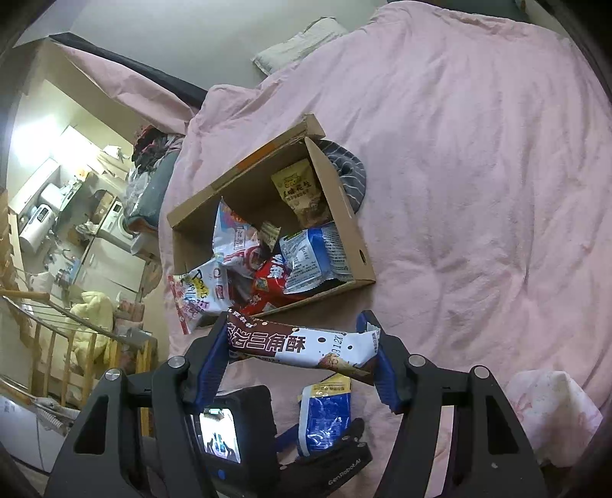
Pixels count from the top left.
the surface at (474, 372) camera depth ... 60 millimetres
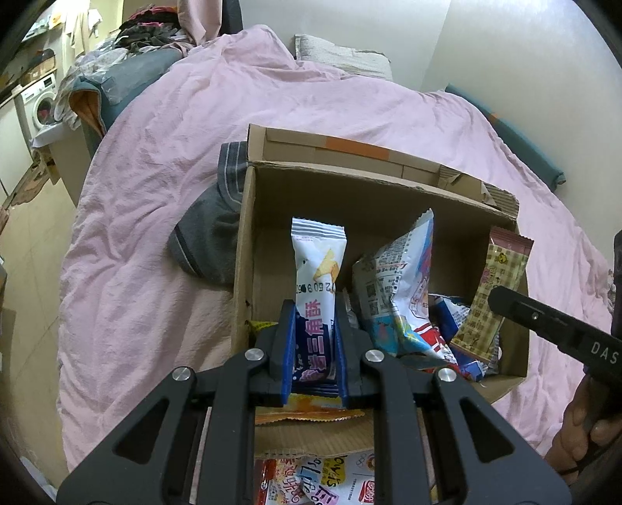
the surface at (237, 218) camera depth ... 248 millimetres
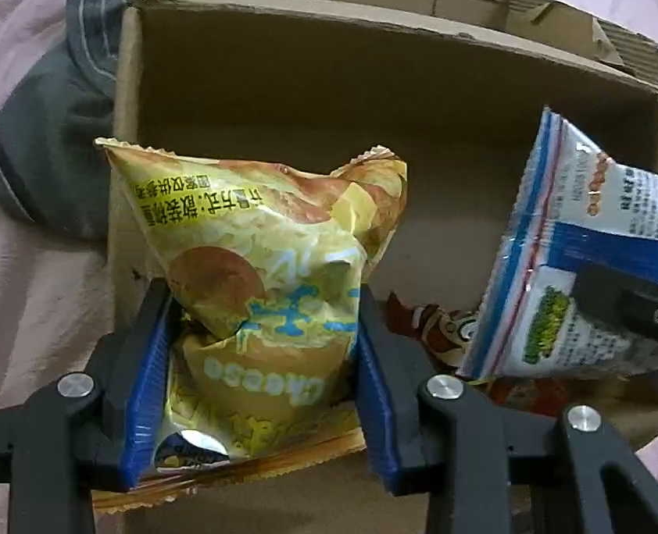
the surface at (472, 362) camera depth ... 168 millimetres
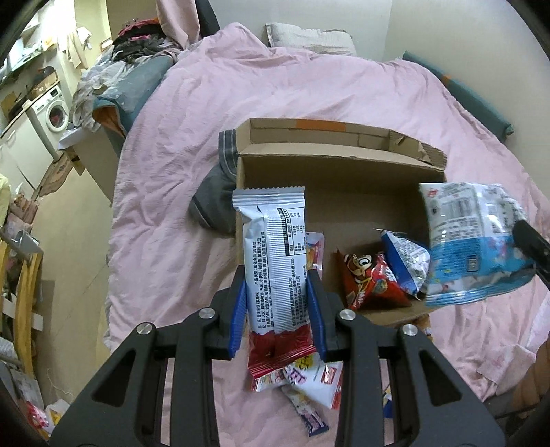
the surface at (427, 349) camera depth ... 49 millimetres
